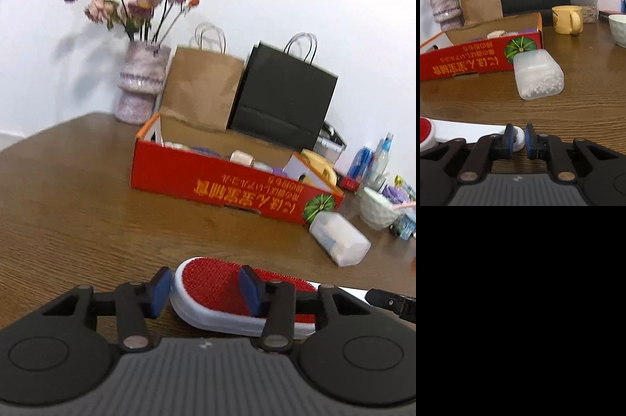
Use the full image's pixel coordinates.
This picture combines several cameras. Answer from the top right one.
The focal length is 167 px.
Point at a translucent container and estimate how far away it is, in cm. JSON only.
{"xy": [537, 74], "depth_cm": 21.8}
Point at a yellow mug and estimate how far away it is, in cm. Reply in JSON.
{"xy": [567, 20], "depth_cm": 43.6}
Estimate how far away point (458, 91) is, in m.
0.29
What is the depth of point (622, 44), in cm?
33.4
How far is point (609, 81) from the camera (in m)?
0.24
